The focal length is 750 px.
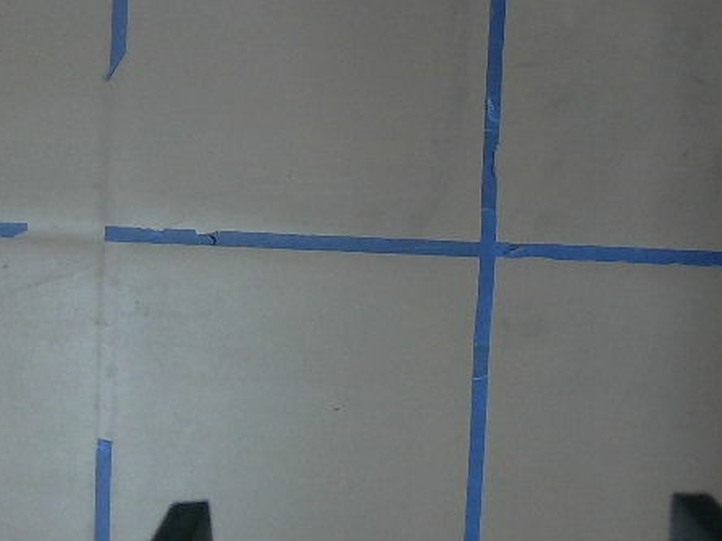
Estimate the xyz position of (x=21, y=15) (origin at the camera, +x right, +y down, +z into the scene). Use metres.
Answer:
(-0.218, -0.164, 0.481)

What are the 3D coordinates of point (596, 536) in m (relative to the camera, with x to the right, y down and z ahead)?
(0.155, 0.176, 0.497)

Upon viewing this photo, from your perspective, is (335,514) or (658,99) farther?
(335,514)

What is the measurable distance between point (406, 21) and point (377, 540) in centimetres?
33.9

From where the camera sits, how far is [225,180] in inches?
19.14

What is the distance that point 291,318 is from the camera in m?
0.493

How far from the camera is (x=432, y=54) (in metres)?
0.473

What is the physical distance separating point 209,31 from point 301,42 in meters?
0.059

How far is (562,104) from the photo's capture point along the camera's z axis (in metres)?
0.473

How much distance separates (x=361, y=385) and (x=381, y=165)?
0.144 m

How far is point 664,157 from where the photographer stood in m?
0.473

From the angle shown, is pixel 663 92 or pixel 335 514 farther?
pixel 335 514

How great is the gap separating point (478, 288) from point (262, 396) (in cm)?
15.8

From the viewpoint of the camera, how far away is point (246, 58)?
0.478m

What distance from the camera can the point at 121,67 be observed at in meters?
0.482

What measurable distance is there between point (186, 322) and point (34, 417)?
0.120 meters

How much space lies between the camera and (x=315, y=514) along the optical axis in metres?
0.504

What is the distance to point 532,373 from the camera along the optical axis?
489 mm

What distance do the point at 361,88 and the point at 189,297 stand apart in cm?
17.6

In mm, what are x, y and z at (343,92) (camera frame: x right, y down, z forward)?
(-11, -114, 478)
